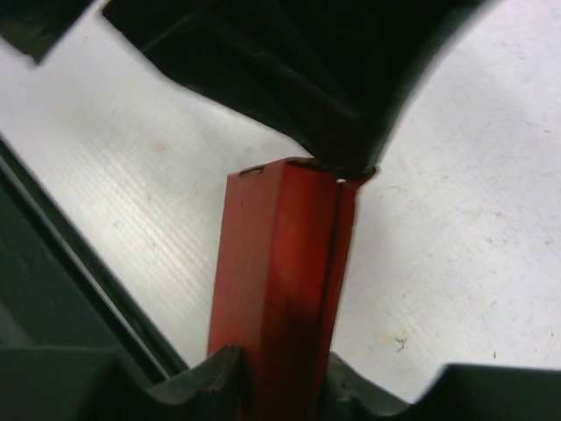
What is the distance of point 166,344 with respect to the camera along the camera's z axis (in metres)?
0.192

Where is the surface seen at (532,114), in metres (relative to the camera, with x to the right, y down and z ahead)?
(0.158, -0.060, 0.216)

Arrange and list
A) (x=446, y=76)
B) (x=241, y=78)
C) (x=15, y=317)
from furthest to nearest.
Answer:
1. (x=446, y=76)
2. (x=15, y=317)
3. (x=241, y=78)

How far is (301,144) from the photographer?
4.27 inches

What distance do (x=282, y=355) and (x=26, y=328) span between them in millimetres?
161

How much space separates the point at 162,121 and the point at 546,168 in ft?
0.773

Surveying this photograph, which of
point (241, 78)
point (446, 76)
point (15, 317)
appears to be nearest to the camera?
point (241, 78)

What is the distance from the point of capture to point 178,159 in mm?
194

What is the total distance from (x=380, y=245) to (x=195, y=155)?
0.119 metres

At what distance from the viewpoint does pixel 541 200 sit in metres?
0.215

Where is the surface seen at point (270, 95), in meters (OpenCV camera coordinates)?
(-0.003, -0.031, 0.092)

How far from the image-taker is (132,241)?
0.191m

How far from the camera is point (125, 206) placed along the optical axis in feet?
0.625

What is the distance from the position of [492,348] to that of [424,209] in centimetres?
9.6

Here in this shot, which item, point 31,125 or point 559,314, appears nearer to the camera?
point 31,125

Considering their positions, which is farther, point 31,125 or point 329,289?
point 31,125

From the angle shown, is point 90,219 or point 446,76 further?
point 446,76

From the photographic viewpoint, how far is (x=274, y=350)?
10.1cm

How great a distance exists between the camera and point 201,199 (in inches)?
7.66

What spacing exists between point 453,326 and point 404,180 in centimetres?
9.3

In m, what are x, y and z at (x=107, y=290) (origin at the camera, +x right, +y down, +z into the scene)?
(-0.096, 0.044, 0.189)

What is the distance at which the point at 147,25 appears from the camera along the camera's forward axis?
70 mm

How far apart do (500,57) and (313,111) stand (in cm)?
18.9
